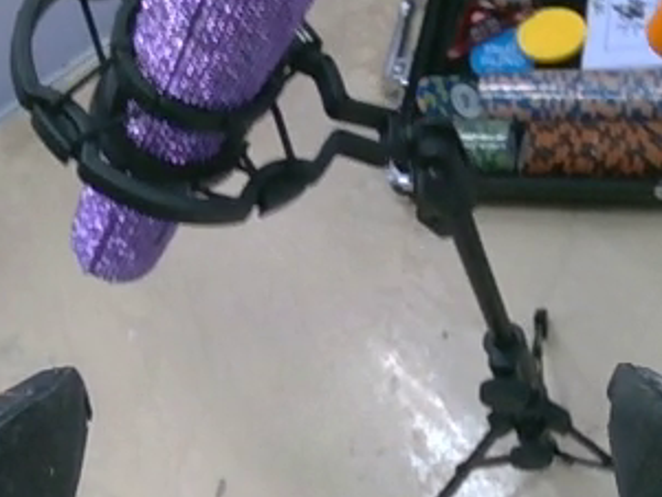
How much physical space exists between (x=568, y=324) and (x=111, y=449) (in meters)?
0.322

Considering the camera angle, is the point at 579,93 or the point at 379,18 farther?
the point at 379,18

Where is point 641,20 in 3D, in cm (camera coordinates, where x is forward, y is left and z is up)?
(67.7, -22.1, 16.1)

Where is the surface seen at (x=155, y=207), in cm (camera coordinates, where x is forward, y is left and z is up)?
(26.7, 4.9, 1.1)

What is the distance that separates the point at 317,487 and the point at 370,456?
0.127ft

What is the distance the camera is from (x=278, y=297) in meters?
0.684

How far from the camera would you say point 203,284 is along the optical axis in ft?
2.330

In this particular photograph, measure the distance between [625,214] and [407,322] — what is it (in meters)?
0.162

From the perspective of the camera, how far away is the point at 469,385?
1.988 feet

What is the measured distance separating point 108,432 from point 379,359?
198 mm

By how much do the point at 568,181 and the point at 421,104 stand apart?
0.126 metres

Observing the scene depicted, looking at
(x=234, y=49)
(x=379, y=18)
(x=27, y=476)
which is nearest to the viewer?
(x=27, y=476)

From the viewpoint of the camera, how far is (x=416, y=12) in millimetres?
785

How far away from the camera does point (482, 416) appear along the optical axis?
593 mm

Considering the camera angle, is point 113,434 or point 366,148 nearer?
point 366,148

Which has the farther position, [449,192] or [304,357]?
[304,357]

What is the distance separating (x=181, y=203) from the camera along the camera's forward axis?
268mm

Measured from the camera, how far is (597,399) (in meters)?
0.576

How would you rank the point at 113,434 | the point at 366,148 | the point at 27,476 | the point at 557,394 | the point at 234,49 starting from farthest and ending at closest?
the point at 113,434, the point at 557,394, the point at 366,148, the point at 234,49, the point at 27,476

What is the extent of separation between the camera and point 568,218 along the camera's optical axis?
646 mm

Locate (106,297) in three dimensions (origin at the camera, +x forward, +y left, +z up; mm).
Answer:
(731, 170, -38)

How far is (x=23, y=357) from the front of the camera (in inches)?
28.61

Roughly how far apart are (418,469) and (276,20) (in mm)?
401
